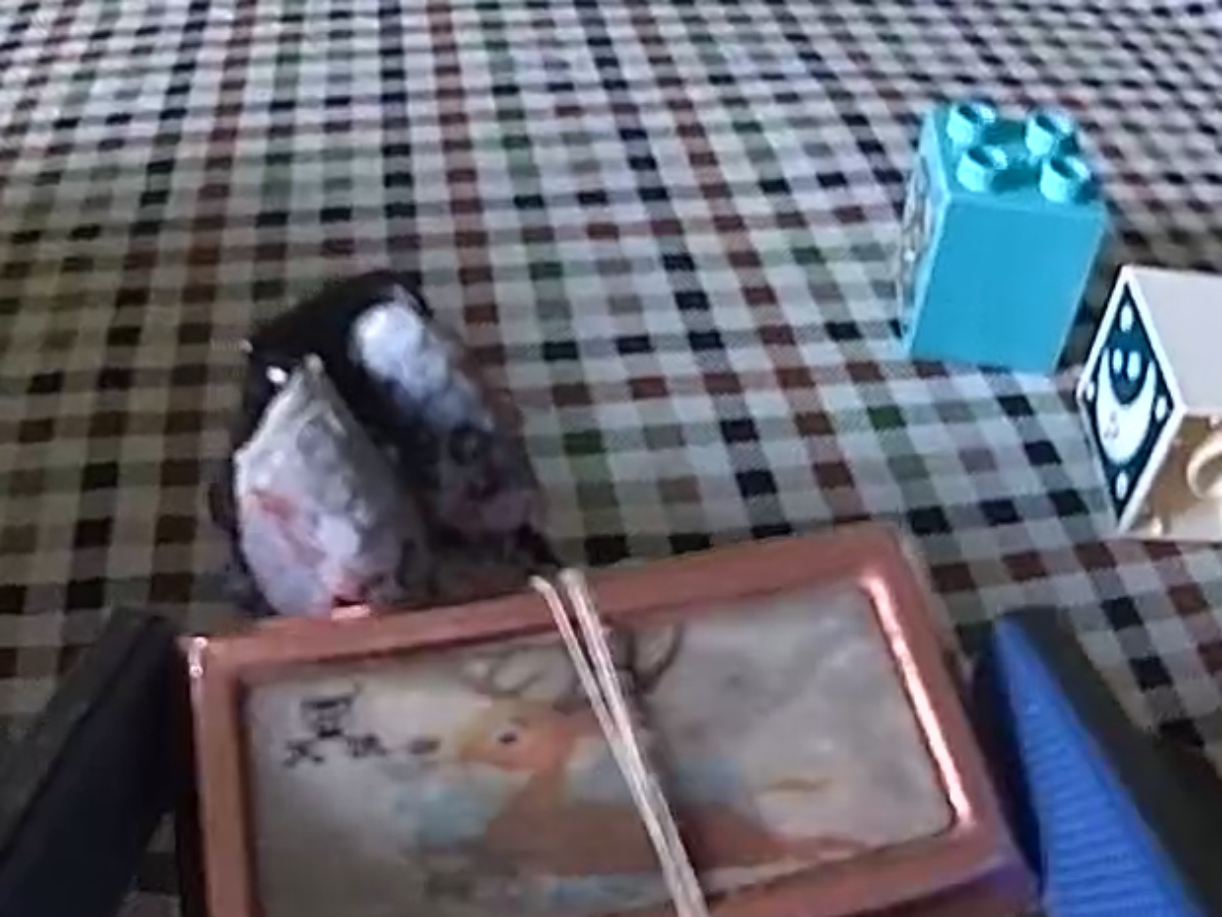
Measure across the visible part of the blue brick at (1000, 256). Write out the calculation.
Actual size: about 4.8 cm
Edges: (988, 362), (1017, 116)
Size in pixels = sqrt((1017 - 988)^2 + (362 - 116)^2) = 248 px
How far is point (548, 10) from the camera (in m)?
0.335
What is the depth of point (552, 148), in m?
0.281
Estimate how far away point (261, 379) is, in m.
0.126
